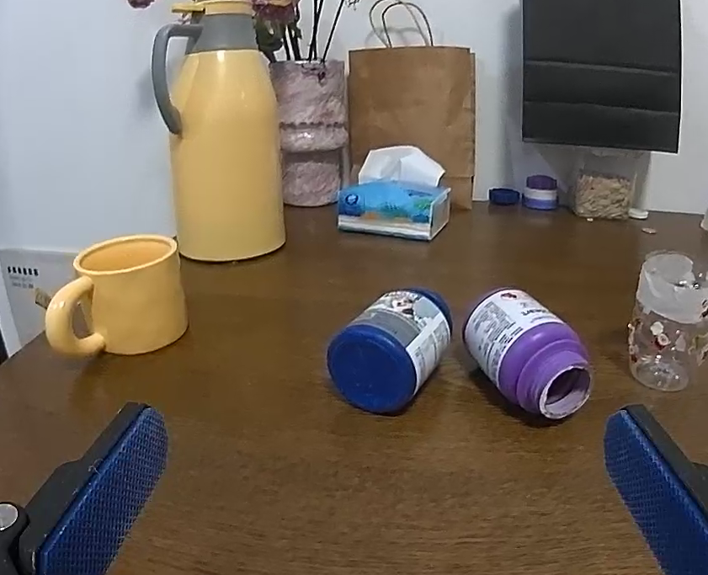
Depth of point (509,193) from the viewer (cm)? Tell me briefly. About 85.5 cm from the camera.
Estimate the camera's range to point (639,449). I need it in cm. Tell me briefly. Maybe 8.9 cm.
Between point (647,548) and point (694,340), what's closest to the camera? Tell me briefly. Going with point (647,548).
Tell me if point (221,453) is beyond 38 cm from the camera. Nope.
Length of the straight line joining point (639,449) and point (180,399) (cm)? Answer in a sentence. It comes to 32.5 cm.
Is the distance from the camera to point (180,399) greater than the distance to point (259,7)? Nope.
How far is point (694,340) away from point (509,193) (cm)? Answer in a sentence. That's roughly 57.9 cm.
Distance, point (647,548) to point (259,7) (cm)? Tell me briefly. About 74.4 cm apart.
